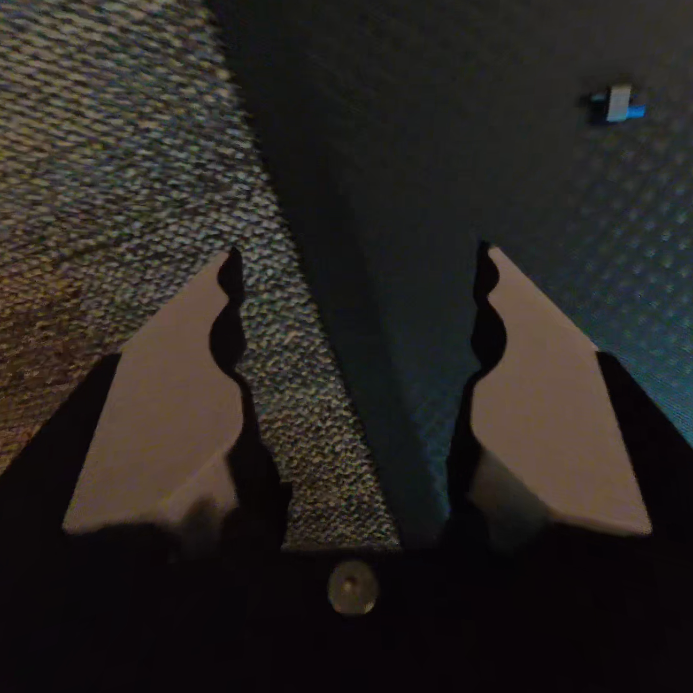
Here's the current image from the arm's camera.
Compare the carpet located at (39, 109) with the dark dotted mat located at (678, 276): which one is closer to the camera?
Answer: The dark dotted mat sits closer.
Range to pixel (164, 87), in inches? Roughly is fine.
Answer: Its depth is about 9 inches.
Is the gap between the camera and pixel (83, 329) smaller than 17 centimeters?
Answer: No.
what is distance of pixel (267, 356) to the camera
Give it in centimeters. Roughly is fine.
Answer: It's roughly 32 centimeters from the lens.
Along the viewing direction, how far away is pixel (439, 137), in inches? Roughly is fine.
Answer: Somewhere near 8 inches.
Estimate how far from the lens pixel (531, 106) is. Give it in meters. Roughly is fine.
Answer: That's 0.20 meters.
